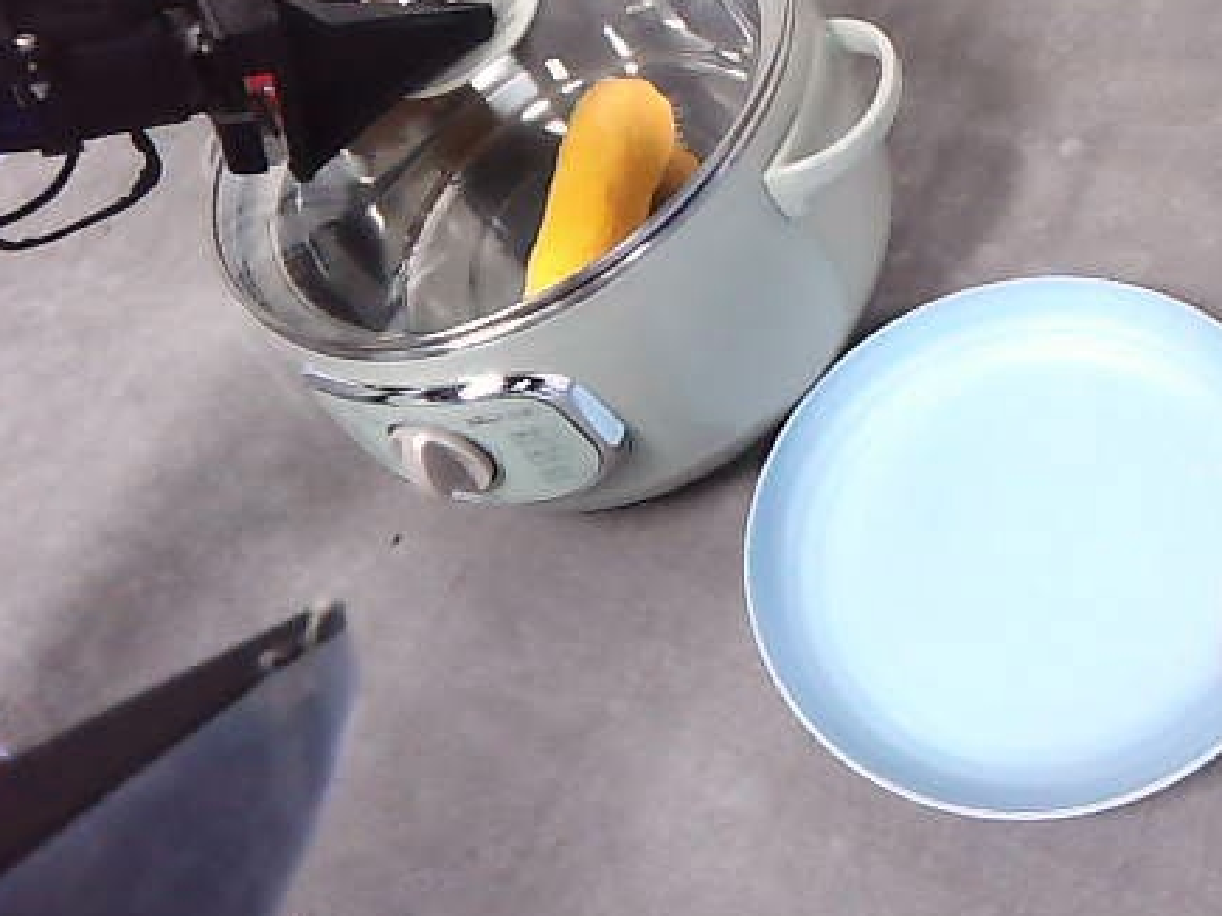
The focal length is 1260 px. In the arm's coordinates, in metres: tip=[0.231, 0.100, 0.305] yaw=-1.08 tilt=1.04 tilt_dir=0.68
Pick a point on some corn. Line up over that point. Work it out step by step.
Corn: at (599, 186)
Spot straight below the gripper: below the picture
Offset right in the picture ≈ -0.145 m
Offset up in the picture ≈ 0.304 m
Picture right, in the arm's axes = (cos(yaw), sin(yaw)) = (cos(-1.08), sin(-1.08)) = (0.471, -0.882)
Picture up, in the arm's axes = (-sin(yaw), cos(yaw)) = (0.882, 0.471)
Move = offset right × picture right + offset up × picture up = -0.145 × (0.471, -0.882) + 0.304 × (0.882, 0.471) = (0.200, 0.271) m
New position = tip + move = (0.231, 0.100) + (0.200, 0.271) = (0.431, 0.371) m
Distance to move = √(0.200² + 0.271²) = 0.337 m
Already lined up (within 0.02 m)? 0.337 ≥ 0.02, so no
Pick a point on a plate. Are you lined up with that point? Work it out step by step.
Plate: at (1035, 538)
Spot straight below the gripper: below the picture
Offset right in the picture ≈ 0.001 m
Offset up in the picture ≈ 0.165 m
Picture right, in the arm's axes = (cos(yaw), sin(yaw)) = (cos(-1.08), sin(-1.08)) = (0.471, -0.882)
Picture up, in the arm's axes = (-sin(yaw), cos(yaw)) = (0.882, 0.471)
Move = offset right × picture right + offset up × picture up = 0.001 × (0.471, -0.882) + 0.165 × (0.882, 0.471) = (0.146, 0.077) m
New position = tip + move = (0.231, 0.100) + (0.146, 0.077) = (0.377, 0.177) m
Distance to move = √(0.146² + 0.077²) = 0.165 m
Lined up (within 0.02 m)? 0.165 ≥ 0.02, so no
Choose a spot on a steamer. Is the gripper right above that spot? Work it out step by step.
Steamer: at (644, 324)
Spot straight below the gripper: below the picture
Offset right in the picture ≈ -0.109 m
Offset up in the picture ≈ 0.208 m
Picture right, in the arm's axes = (cos(yaw), sin(yaw)) = (cos(-1.08), sin(-1.08)) = (0.471, -0.882)
Picture up, in the arm's axes = (-sin(yaw), cos(yaw)) = (0.882, 0.471)
Move = offset right × picture right + offset up × picture up = -0.109 × (0.471, -0.882) + 0.208 × (0.882, 0.471) = (0.132, 0.194) m
New position = tip + move = (0.231, 0.100) + (0.132, 0.194) = (0.363, 0.294) m
Distance to move = √(0.132² + 0.194²) = 0.235 m
Lined up (within 0.02 m)? 0.235 ≥ 0.02, so no
